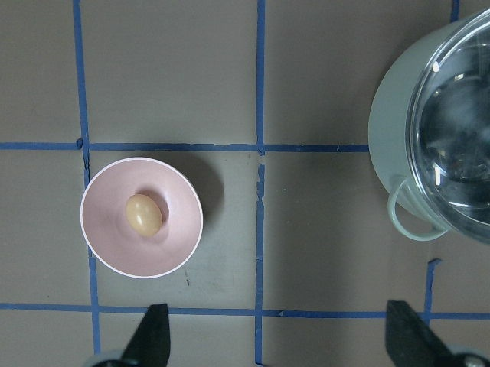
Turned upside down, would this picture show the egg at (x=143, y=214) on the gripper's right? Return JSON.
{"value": "yes"}
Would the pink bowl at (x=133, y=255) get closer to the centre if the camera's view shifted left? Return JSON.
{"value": "yes"}
